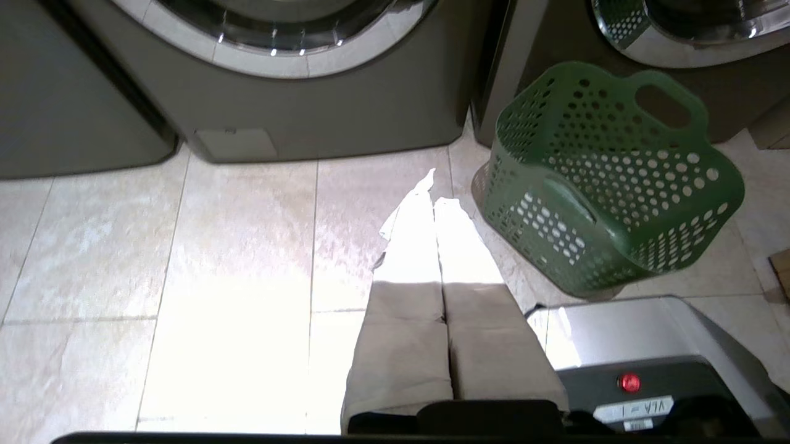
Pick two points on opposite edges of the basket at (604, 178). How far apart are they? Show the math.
Actual span ≈ 42.0 cm
Edge pixels: (529, 263), (686, 88)
Span in the image = √((686 − 529)² + (263 − 88)²) = 235 px
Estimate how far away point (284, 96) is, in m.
0.81
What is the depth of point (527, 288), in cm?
89.9
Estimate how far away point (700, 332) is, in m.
0.59
